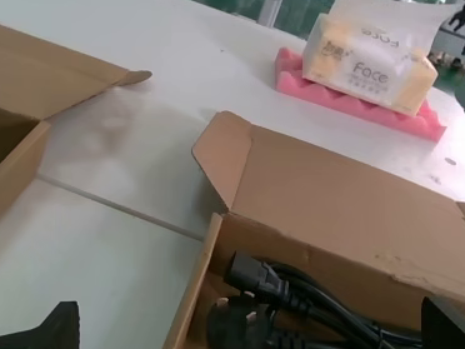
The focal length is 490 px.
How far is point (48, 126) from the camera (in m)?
0.35
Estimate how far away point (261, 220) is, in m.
0.34
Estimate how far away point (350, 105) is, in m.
0.64
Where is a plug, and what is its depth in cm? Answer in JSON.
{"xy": [238, 322], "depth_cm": 27.2}
